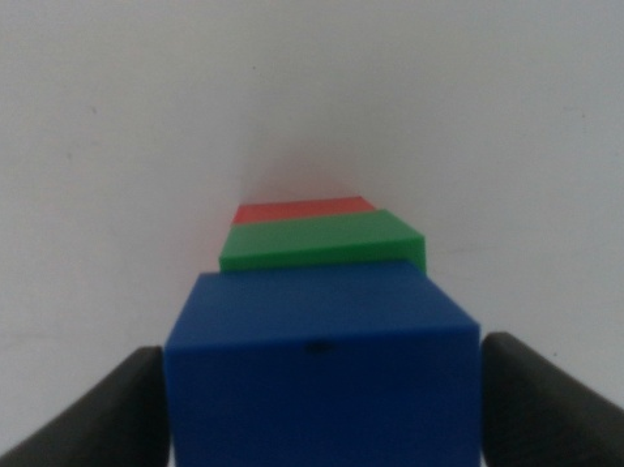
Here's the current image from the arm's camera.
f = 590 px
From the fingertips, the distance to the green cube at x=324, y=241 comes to 0.068 metres.
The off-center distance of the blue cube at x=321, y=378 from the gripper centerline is 0.002 metres left.
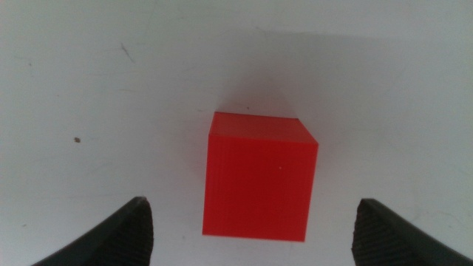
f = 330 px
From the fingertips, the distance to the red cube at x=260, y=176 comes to 0.031 metres.
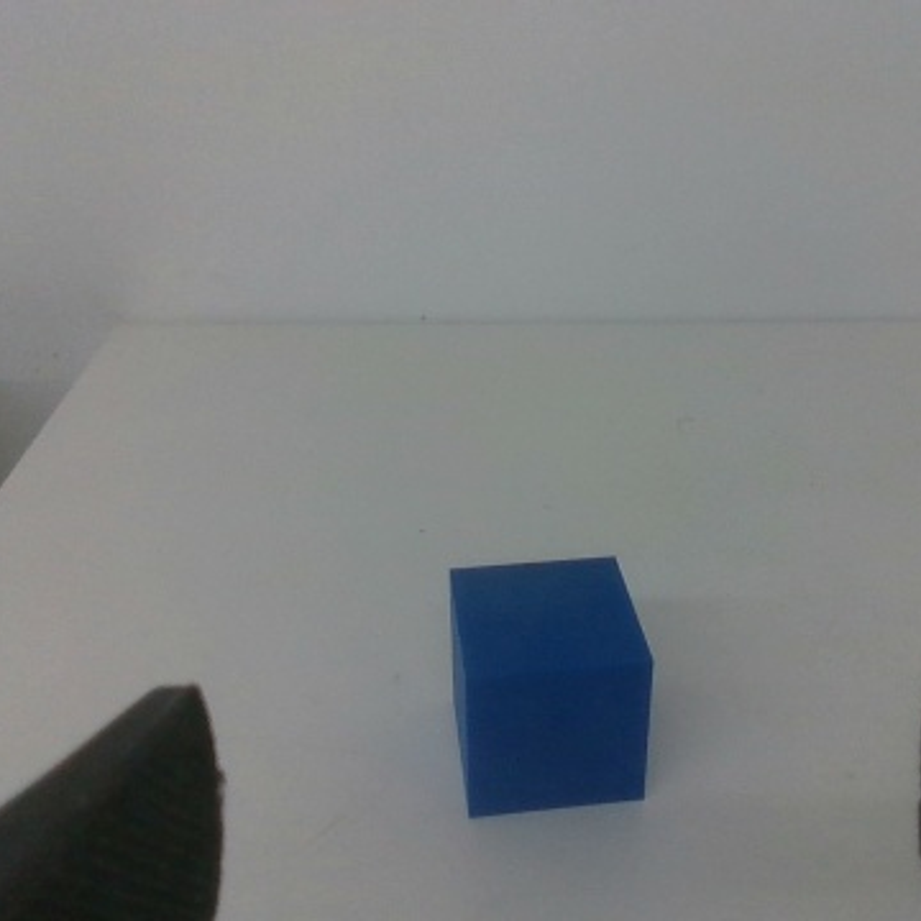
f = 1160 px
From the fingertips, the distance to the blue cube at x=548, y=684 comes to 0.190 metres.
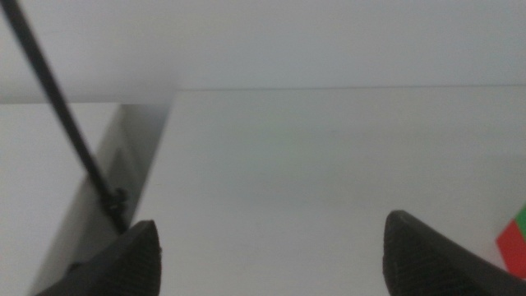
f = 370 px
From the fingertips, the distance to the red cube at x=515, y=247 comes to 0.425 metres.
